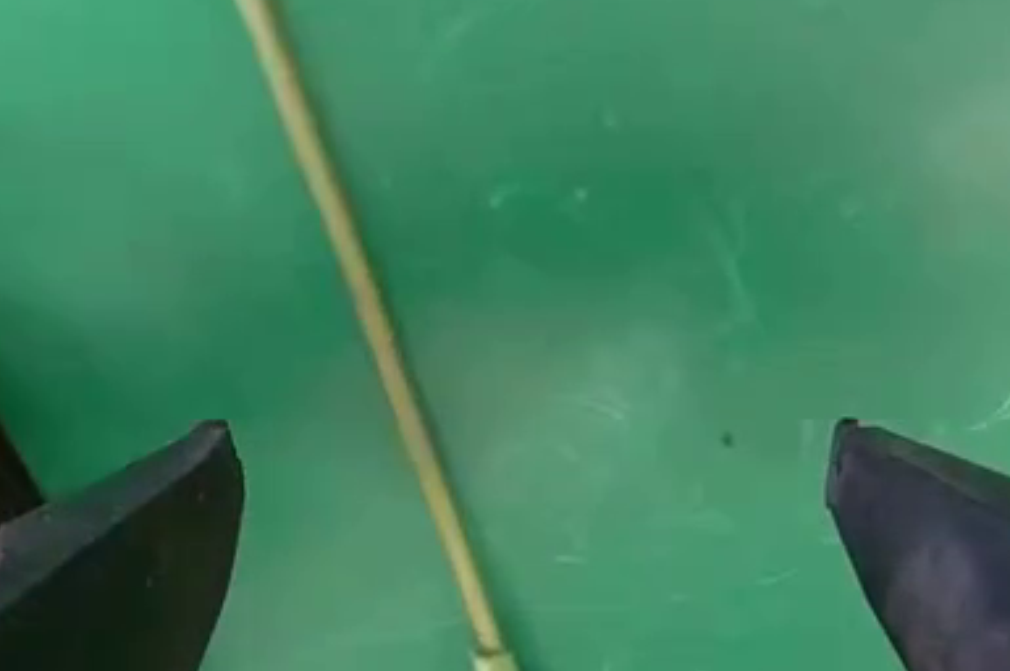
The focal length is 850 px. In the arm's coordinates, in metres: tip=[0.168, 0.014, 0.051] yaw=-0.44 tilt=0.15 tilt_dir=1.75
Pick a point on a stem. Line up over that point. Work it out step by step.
Stem: at (331, 226)
Going straight down, the gripper lands at: (548, 344)
Error right in the picture ≈ -0.042 m
Error up in the picture ≈ 0.022 m
Picture right, in the arm's axes = (cos(yaw), sin(yaw)) = (cos(-0.44), sin(-0.44)) = (0.905, -0.426)
Picture up, in the arm's axes = (-sin(yaw), cos(yaw)) = (0.426, 0.905)
Move = error right × picture right + error up × picture up = -0.042 × (0.905, -0.426) + 0.022 × (0.426, 0.905) = (-0.029, 0.038) m
New position = tip + move = (0.168, 0.014) + (-0.029, 0.038) = (0.139, 0.052) m
Distance to move = √((-0.029)² + 0.038²) = 0.048 m
Lined up before moving (within 0.02 m)? 0.048 ≥ 0.02, so no
